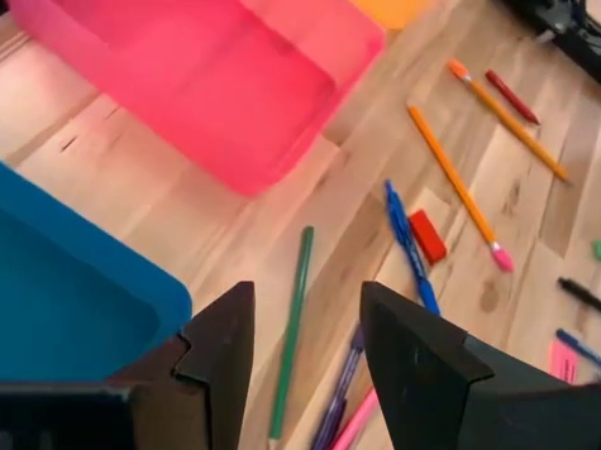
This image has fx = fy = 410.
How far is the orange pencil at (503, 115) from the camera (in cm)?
48.0
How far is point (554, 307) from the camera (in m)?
0.409
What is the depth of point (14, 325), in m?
0.254
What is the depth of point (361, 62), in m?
0.372
